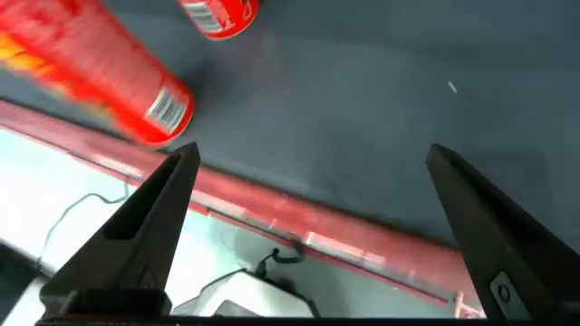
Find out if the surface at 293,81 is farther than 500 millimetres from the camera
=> no
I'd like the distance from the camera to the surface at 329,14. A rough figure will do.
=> 261 millimetres
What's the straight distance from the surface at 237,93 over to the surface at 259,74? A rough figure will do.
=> 25 millimetres
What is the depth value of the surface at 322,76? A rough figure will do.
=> 241 millimetres
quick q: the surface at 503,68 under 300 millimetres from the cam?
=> yes
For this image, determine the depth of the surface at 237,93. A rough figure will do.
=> 254 millimetres
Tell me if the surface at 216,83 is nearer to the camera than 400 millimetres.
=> yes
